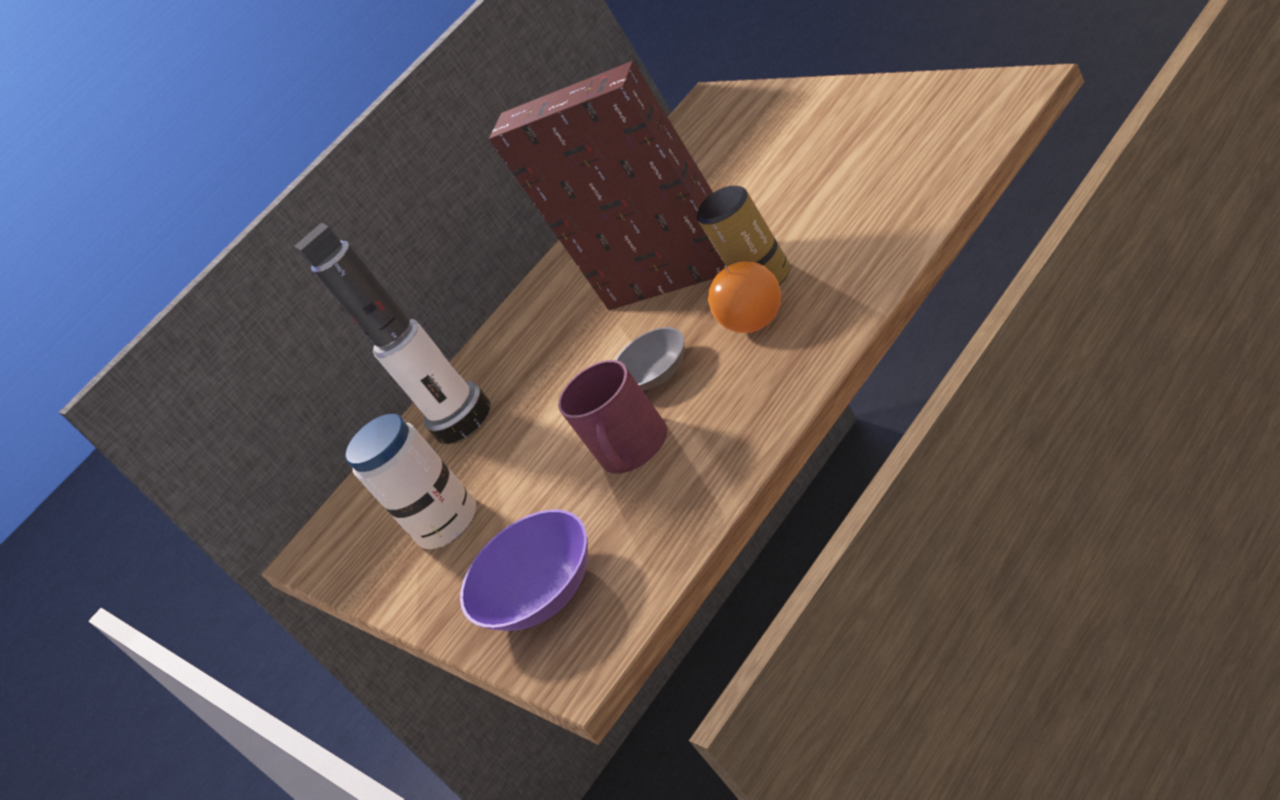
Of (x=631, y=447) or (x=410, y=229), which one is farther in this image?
(x=410, y=229)

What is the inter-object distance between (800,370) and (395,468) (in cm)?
45.9

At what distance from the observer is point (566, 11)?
2197 mm

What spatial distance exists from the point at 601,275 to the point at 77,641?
7.953ft

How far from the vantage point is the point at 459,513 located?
66.01 inches

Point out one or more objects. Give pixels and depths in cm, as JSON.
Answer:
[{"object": "block", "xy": [318, 245], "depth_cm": 169.4}, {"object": "bowl", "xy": [654, 356], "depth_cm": 174.0}]

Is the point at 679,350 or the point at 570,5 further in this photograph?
the point at 570,5

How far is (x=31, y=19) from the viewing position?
165.89 inches

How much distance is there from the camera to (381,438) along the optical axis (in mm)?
1628

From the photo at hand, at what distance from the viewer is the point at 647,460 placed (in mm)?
1607

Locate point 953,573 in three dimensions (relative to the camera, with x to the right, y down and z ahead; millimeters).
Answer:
(273, 151, 1267)

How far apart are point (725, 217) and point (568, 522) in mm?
395

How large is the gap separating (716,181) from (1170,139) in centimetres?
70.6

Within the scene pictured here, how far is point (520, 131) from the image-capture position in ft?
5.609

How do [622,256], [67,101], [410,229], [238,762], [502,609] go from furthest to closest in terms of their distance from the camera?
[67,101] > [238,762] > [410,229] > [622,256] > [502,609]

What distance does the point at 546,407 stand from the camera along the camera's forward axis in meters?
1.793

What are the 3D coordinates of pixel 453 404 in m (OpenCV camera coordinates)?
(-0.232, 0.006, 1.813)

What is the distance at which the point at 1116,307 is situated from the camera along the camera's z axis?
1.382m
